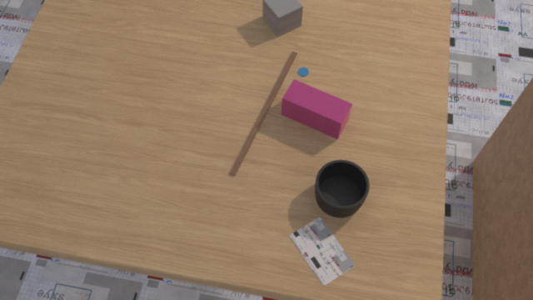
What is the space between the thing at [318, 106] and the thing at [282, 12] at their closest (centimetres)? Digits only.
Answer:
12.5
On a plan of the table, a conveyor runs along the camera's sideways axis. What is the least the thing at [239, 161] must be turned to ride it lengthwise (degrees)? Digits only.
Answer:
67
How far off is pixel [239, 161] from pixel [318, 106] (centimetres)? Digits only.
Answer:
14.6
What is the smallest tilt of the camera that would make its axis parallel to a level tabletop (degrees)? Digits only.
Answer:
61
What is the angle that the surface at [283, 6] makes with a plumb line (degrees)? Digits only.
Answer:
90
